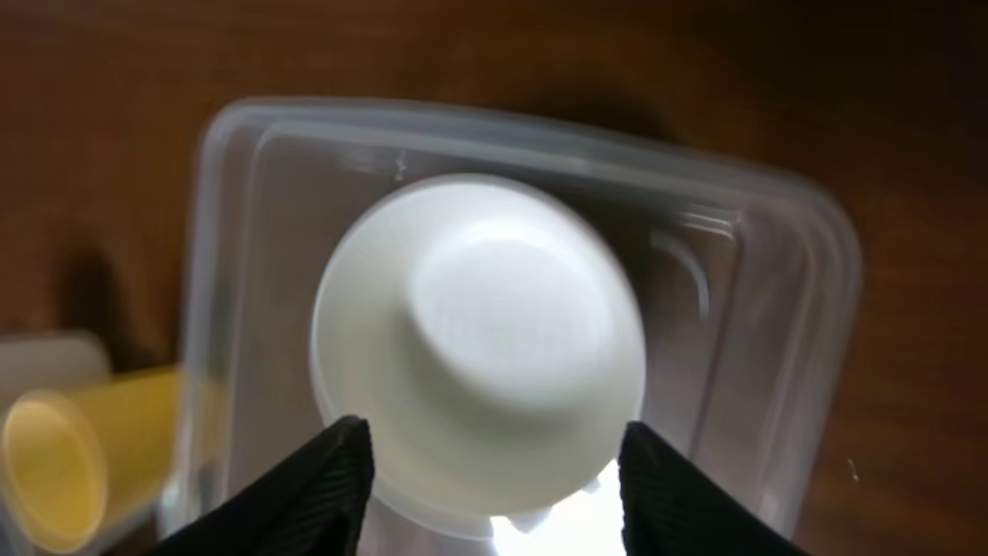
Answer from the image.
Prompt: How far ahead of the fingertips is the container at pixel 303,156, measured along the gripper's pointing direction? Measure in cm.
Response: 19.0 centimetres

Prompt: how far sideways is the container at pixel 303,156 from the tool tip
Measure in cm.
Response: 9.8 centimetres to the left

